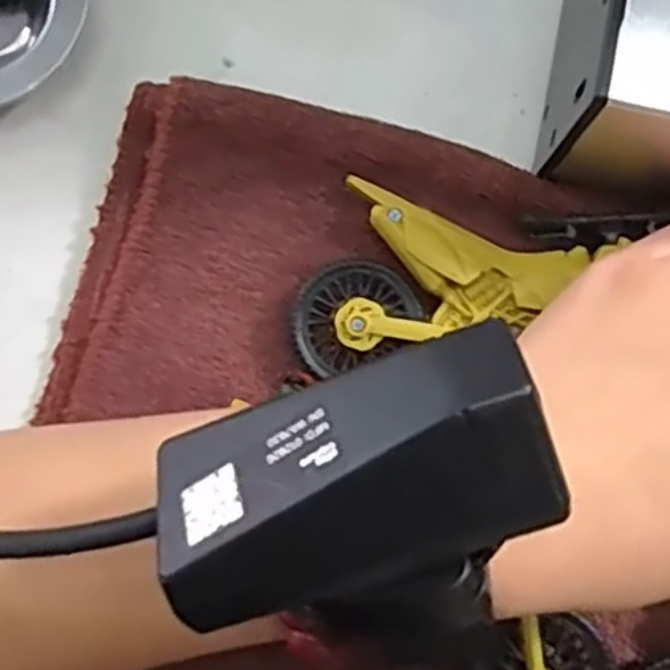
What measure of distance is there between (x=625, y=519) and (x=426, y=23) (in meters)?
0.169

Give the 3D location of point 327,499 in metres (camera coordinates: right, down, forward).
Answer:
(-0.001, 0.026, 0.140)

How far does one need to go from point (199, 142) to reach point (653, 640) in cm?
19.3

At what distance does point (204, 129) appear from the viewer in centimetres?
25.0

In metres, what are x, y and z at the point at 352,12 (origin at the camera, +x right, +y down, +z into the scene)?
(0.006, -0.109, 0.268)

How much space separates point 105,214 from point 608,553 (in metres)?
0.169

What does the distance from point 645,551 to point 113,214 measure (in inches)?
6.81

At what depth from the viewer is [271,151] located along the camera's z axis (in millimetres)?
253

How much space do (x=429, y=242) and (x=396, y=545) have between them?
0.107 metres

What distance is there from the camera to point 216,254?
0.842ft

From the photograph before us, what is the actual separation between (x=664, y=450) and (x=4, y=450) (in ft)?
0.510

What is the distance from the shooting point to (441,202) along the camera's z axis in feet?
0.829

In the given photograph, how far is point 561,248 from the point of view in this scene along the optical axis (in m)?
0.242

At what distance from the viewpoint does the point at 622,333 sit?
190 millimetres

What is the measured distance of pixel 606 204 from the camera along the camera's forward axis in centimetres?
24.2

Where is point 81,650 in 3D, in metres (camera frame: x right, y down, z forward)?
(-0.055, 0.067, 0.194)

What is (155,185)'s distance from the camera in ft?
0.825

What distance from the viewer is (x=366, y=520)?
14.4cm
